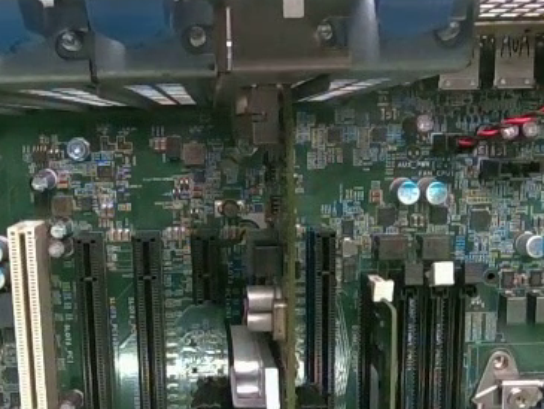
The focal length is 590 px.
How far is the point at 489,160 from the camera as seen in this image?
21.3cm

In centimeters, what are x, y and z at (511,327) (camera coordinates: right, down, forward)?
(8.8, 4.5, 22.3)

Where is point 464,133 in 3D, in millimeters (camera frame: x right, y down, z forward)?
(67, -25, 211)

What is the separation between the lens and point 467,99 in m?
0.21

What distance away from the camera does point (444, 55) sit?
0.10 metres

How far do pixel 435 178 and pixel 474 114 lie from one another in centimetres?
2.6

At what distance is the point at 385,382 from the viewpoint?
0.688 feet

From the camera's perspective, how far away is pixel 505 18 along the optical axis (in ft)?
0.56

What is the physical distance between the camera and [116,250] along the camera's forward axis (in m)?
0.21

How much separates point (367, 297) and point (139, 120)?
101 millimetres

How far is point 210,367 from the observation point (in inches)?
8.43

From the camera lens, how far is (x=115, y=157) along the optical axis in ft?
0.66

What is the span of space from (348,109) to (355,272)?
0.190 feet

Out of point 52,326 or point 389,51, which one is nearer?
point 389,51

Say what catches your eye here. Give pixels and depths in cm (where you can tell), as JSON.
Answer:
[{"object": "gpu", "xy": [257, 396]}, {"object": "motherboard", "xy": [139, 203], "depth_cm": 20.5}]

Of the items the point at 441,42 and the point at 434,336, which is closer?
the point at 441,42

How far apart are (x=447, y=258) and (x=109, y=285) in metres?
0.12

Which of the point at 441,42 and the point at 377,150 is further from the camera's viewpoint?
the point at 377,150
